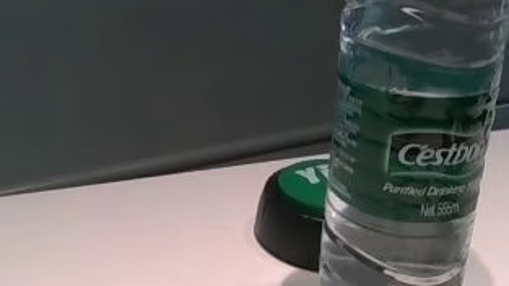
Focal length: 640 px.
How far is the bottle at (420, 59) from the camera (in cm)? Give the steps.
Actual span ≈ 6.1 cm
Opposite edges: (338, 46), (500, 72)
Span in pixels = √((500 − 338)² + (72 − 46)²) = 164 px
Depth = focal length × actual span ÷ span in pixels = 640 × 6.1 ÷ 164 = 23.8 cm
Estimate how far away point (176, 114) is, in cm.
91.0
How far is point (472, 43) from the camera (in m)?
0.228
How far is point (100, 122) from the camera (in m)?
0.885
